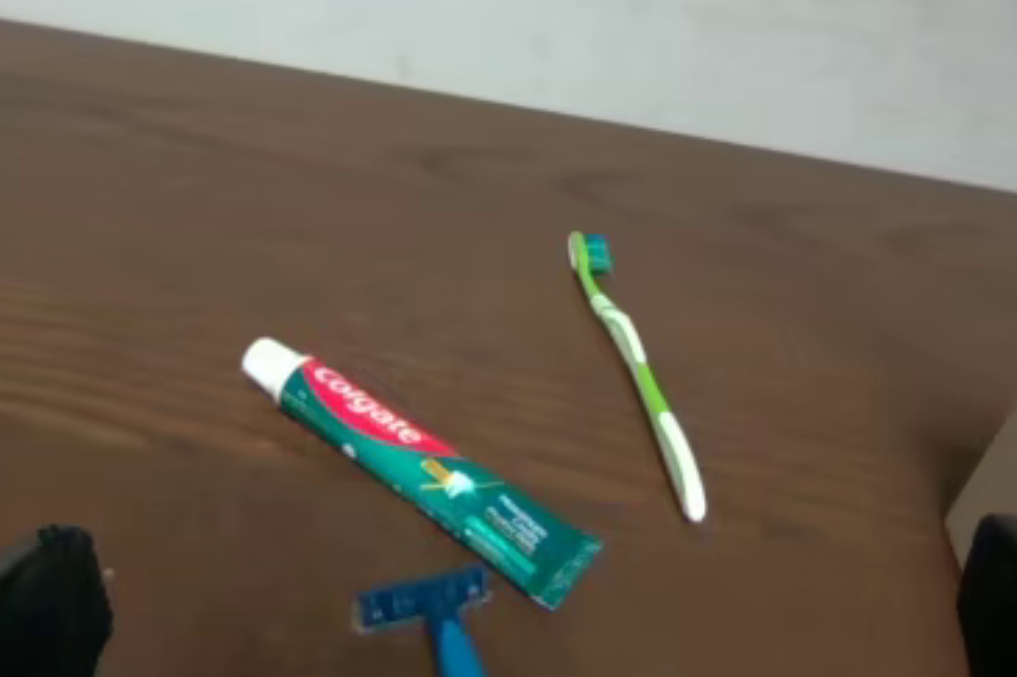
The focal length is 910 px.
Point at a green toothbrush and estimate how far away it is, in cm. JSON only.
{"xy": [589, 249], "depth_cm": 45.4}
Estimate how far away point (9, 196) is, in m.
0.43
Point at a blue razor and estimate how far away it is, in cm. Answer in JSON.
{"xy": [433, 597], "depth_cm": 28.1}
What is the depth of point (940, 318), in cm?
47.7
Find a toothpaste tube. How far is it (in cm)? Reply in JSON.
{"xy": [539, 550], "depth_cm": 29.2}
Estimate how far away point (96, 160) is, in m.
0.47
